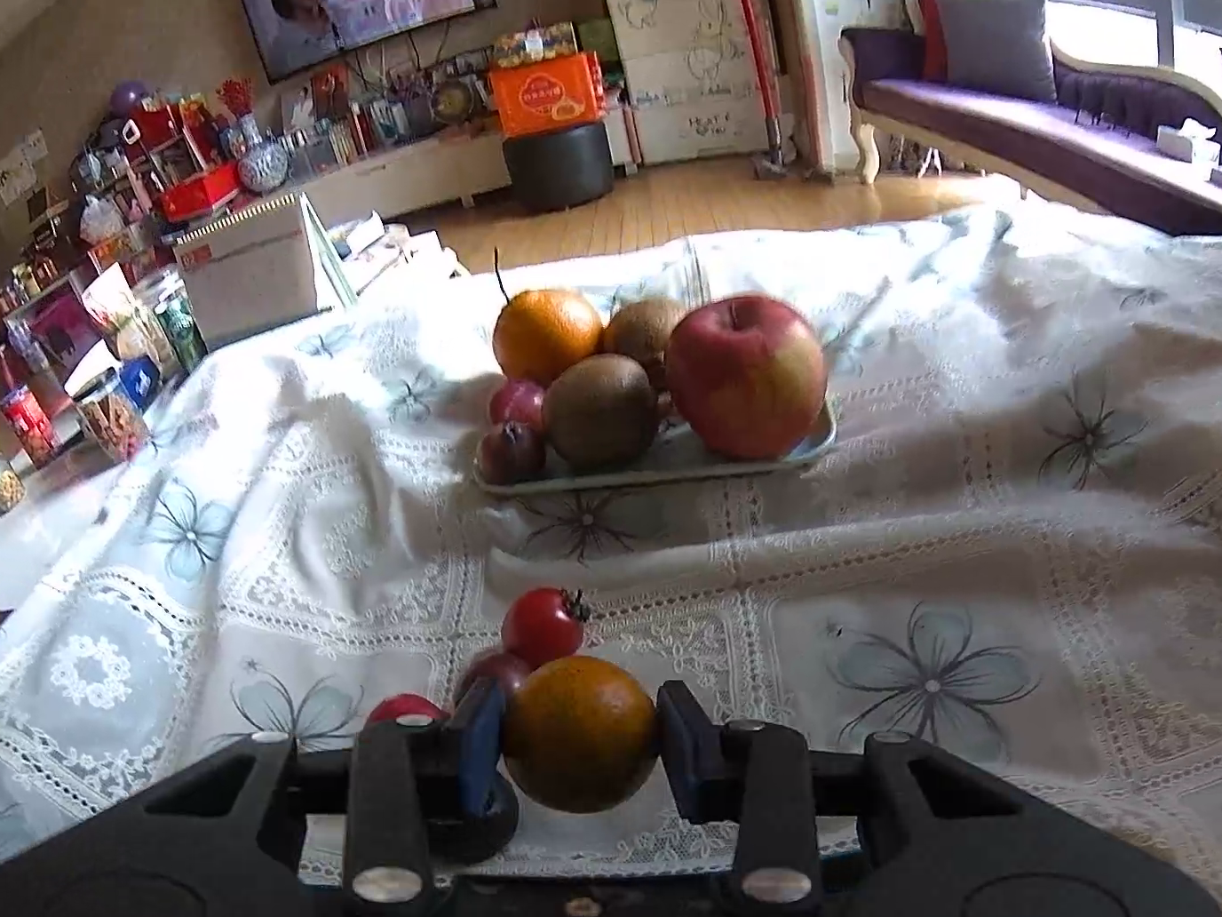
If both were the same real size, which would look bigger in the photo: the small orange at 581,729 or the red fruit at 542,625?
the small orange

If this were one lens of a stereo pair, which would show the smaller disparity between left and right images: the small orange at 581,729 or the red fruit at 542,625?
the red fruit

